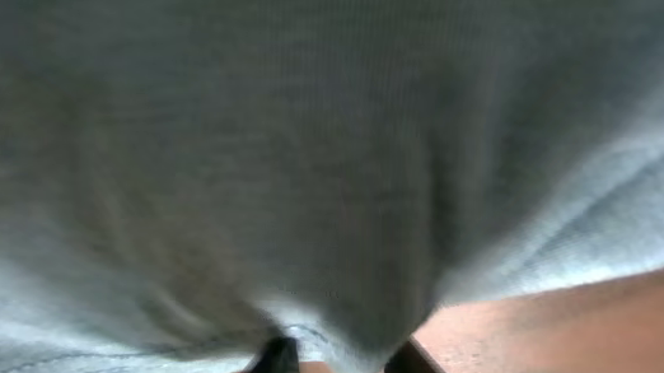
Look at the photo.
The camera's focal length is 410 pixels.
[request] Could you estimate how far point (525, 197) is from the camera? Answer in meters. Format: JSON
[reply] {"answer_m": 0.07}
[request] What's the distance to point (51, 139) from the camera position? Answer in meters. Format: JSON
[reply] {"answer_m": 0.06}
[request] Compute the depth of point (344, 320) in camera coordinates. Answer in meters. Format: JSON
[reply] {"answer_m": 0.09}
